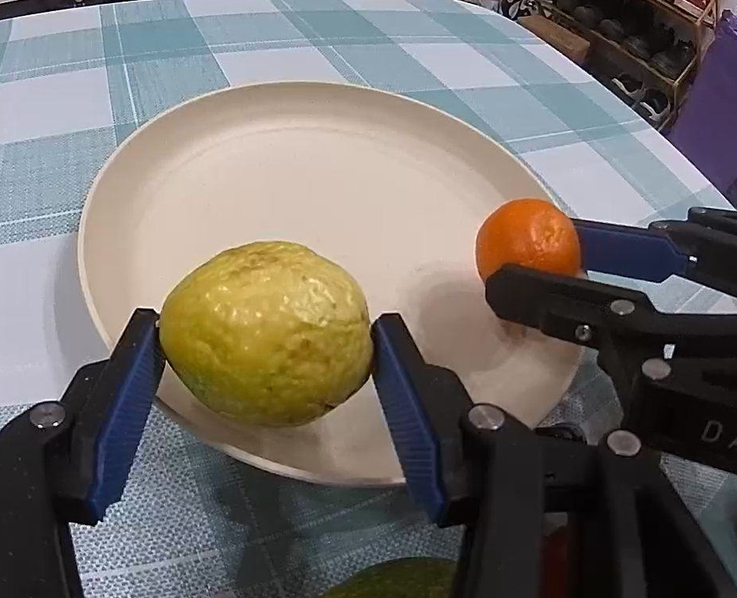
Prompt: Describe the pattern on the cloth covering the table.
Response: The cloth has a checked pattern in teal and white.

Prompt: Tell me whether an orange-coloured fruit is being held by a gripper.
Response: Yes, a small orange fruit is held in the gripper on the right.

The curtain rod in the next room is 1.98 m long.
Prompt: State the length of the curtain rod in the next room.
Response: 1.98 m

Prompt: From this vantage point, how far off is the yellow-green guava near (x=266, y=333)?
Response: 9.8 cm

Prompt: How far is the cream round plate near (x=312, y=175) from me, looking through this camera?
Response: 21.6 cm

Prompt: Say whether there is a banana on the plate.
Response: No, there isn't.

